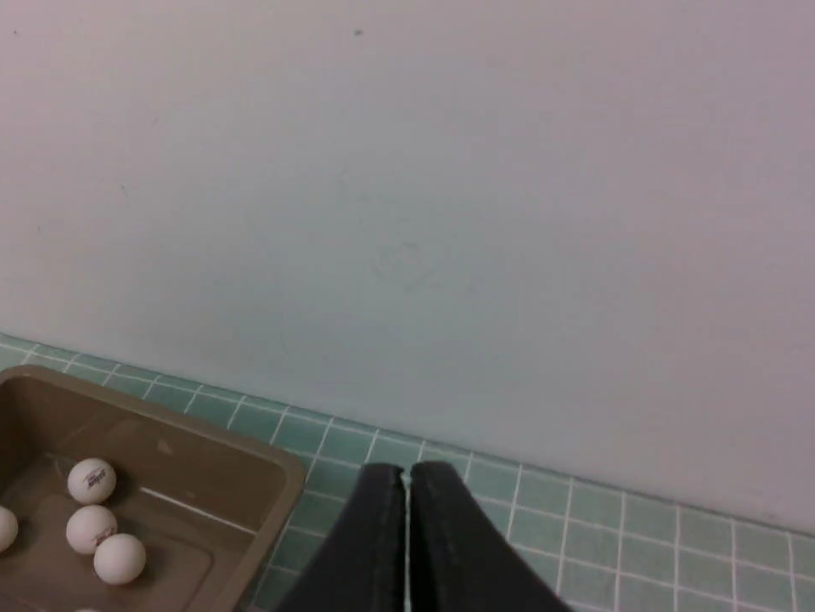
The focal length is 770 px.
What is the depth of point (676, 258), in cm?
49.8
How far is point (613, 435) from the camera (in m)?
0.653
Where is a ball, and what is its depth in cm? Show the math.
Position in the image: (119, 555)
Opposite edges: (102, 542), (136, 575)
Span in pixels = √((136 − 102)² + (575 − 542)²) = 47 px
Real span ≈ 3.8 cm
Distance from the camera = focal length × real span ÷ span in pixels = 770 × 3.8 ÷ 47 = 62.3 cm
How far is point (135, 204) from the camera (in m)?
0.608
